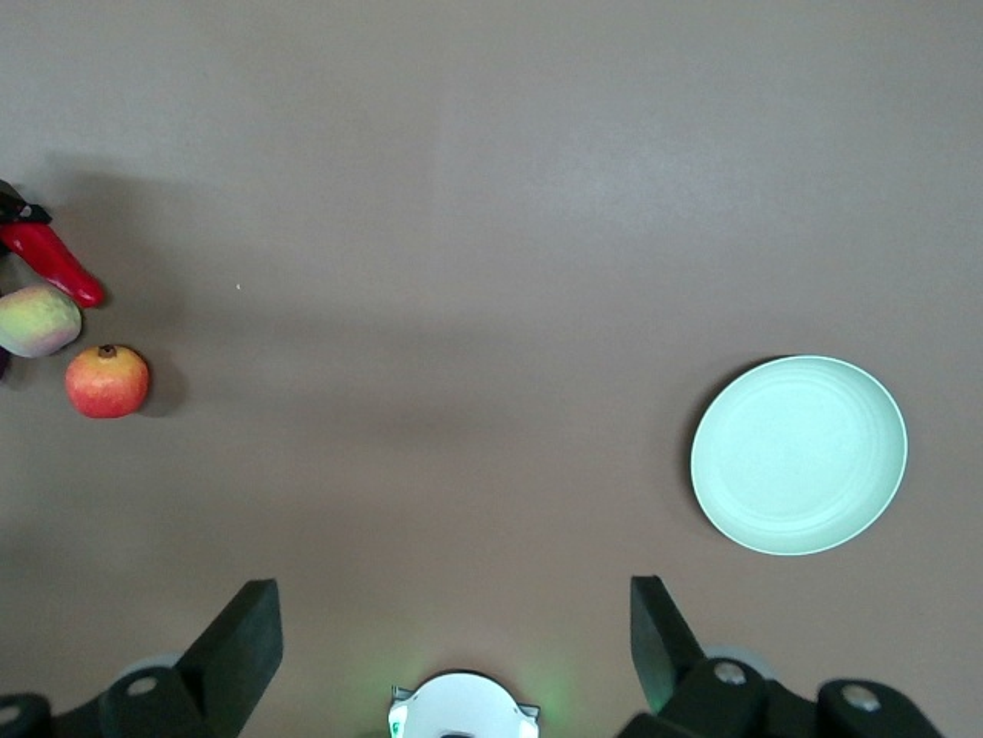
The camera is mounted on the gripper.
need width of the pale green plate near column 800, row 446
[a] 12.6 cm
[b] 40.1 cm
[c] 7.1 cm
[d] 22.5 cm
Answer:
d
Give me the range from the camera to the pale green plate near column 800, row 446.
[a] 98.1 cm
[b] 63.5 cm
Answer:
b
